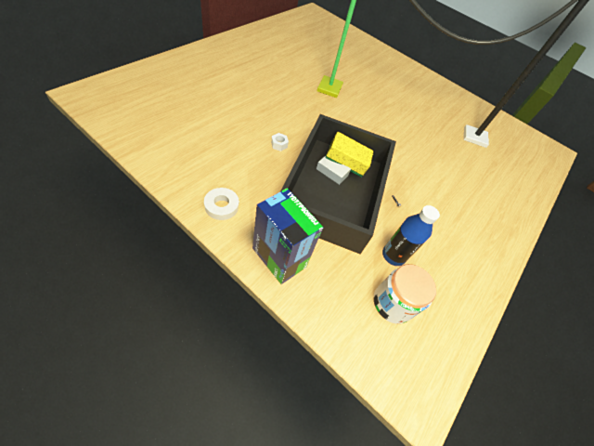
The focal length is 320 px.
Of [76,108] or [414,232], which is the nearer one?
[414,232]

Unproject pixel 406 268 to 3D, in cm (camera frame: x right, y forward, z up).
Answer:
(19.2, 55.7, -8.0)

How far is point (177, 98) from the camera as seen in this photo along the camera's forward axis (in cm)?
85.6

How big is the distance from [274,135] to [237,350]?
3.280ft

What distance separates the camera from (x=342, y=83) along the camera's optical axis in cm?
100.0

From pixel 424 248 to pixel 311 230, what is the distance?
0.334m

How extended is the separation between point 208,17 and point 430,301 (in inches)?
78.30

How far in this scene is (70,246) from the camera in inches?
60.46

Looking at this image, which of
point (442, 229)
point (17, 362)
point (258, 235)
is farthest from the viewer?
point (17, 362)

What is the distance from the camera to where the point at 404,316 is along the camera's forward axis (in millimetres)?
560

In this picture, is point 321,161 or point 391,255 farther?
point 321,161

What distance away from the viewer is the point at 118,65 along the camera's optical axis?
2.354 meters

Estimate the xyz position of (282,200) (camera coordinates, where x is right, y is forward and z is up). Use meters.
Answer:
(-0.024, 0.530, 0.038)

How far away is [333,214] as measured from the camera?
71.8 cm

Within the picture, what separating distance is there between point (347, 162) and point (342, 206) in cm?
11.3

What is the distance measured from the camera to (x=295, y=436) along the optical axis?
49.50 inches

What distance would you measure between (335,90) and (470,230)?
1.817 ft

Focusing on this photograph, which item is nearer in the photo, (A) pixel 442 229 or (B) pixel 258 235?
(B) pixel 258 235

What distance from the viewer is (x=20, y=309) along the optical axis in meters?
1.350

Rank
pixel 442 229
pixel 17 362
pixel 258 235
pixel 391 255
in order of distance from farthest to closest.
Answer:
pixel 17 362
pixel 442 229
pixel 391 255
pixel 258 235

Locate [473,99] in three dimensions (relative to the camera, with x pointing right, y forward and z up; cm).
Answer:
(60.7, 109.7, 42.3)

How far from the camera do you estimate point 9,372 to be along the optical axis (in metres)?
1.224

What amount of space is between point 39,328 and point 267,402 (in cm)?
99.3
